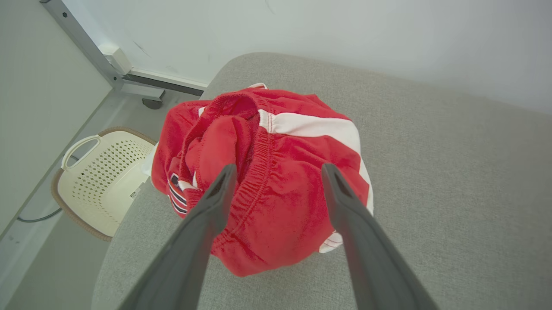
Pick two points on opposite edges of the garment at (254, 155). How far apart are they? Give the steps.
Actual span ~ 17.9 cm
Endpoints: (238, 91), (282, 266)
Apparent span = sqrt((282 - 238)**2 + (266 - 91)**2) = 180 px
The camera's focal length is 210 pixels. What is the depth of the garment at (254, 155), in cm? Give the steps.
Depth = focal length * actual span / apparent span = 210 * 17.9 / 180 = 20.9 cm
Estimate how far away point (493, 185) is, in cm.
26.0
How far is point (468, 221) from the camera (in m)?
0.24
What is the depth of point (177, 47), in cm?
64.0
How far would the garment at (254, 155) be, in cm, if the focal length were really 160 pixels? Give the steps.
Depth = focal length * actual span / apparent span = 160 * 17.9 / 180 = 15.9 cm
